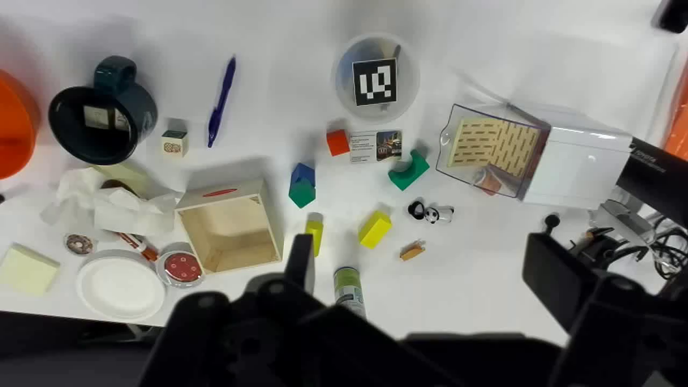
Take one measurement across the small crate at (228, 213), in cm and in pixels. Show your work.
True span ≈ 14.1 cm
Edge pixels: (223, 185), (238, 268)
Span in the image = sqrt((238 - 223)^2 + (268 - 185)^2) = 84 px
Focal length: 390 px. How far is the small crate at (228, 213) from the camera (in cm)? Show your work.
Distance = focal length * true span / span in the image = 390 * 14.1 / 84 = 65.5 cm
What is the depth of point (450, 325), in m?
0.838
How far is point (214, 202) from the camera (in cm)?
59.4
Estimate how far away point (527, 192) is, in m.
0.547
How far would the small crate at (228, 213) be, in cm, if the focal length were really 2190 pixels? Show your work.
Distance = focal length * true span / span in the image = 2190 * 14.1 / 84 = 367.6 cm
